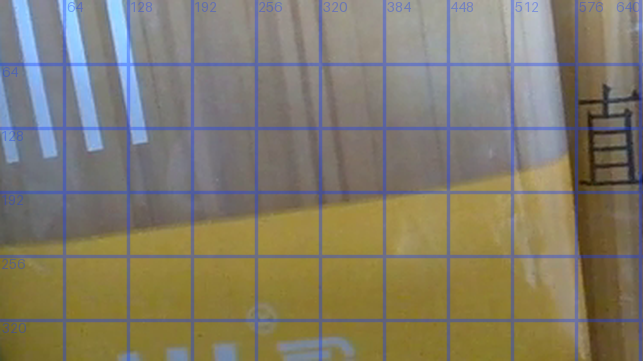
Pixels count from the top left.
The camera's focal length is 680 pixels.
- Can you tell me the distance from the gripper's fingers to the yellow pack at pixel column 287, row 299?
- 2.5cm away.
